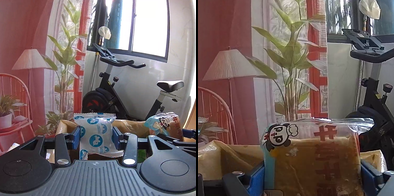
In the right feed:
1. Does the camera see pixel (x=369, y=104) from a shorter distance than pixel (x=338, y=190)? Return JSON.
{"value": false}
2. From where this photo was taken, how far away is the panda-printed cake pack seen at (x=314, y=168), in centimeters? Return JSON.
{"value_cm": 11.3}
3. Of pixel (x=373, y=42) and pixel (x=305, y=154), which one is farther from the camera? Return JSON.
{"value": "pixel (x=373, y=42)"}
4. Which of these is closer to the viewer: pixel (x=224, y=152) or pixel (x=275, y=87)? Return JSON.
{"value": "pixel (x=224, y=152)"}
